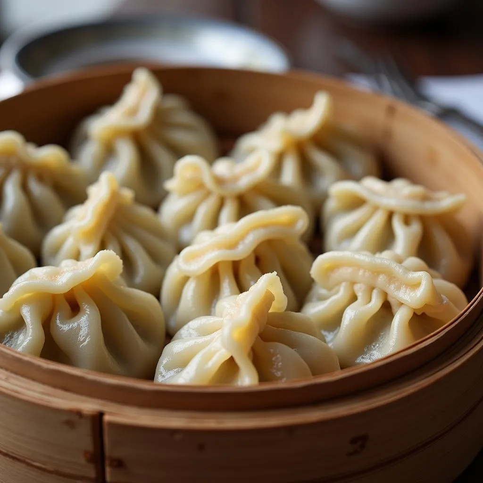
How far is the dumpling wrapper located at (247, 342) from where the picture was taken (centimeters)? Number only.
31.1

